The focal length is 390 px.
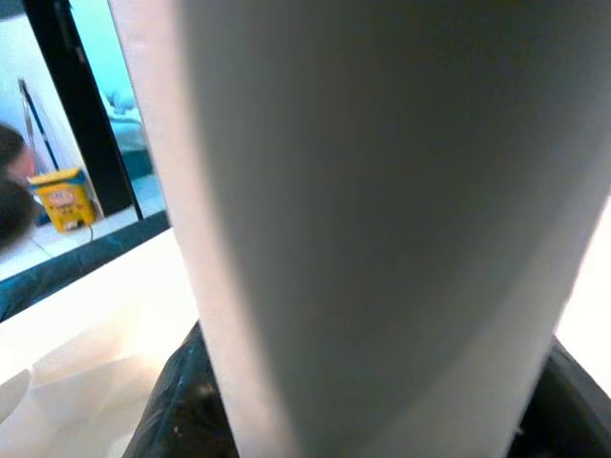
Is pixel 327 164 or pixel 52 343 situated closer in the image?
pixel 327 164

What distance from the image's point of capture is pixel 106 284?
0.31 m

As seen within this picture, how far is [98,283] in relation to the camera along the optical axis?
31.3cm

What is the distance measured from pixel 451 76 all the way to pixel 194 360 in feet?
0.19

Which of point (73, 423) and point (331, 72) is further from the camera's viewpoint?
point (73, 423)

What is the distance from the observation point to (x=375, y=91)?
0.04 m

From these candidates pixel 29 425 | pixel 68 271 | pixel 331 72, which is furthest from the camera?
pixel 68 271

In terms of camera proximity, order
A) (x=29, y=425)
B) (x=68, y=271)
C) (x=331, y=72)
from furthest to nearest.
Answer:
1. (x=68, y=271)
2. (x=29, y=425)
3. (x=331, y=72)

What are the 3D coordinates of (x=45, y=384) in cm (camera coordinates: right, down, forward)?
(-14.3, 8.8, 21.1)

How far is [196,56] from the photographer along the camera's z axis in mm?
36

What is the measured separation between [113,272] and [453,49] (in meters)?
0.35

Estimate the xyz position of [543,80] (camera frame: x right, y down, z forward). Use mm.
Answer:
(22, -13, 36)

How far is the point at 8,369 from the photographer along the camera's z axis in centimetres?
21.9

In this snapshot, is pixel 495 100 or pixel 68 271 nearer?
pixel 495 100

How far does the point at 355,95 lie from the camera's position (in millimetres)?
36

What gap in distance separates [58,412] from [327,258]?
22.5cm

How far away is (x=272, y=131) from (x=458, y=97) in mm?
18

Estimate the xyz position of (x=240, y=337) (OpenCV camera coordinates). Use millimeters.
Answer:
(-9, 15, 52)

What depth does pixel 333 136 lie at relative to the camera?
3.7 centimetres

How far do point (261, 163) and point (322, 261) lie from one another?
0.01 m

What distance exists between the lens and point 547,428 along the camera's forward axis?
0.06 metres

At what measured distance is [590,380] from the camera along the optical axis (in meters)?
0.06
